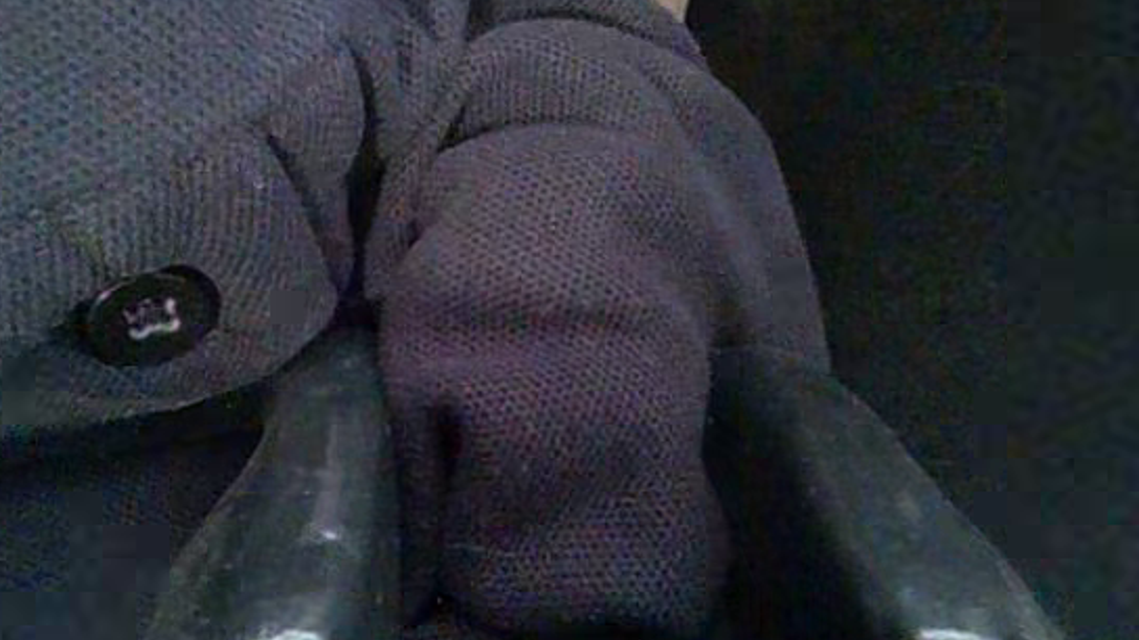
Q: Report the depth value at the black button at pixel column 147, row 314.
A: It's about 7.2 cm away.
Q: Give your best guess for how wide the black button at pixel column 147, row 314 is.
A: Best guess: 1.2 cm.
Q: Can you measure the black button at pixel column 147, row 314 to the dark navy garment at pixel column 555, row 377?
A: Best guess: 3.5 cm.
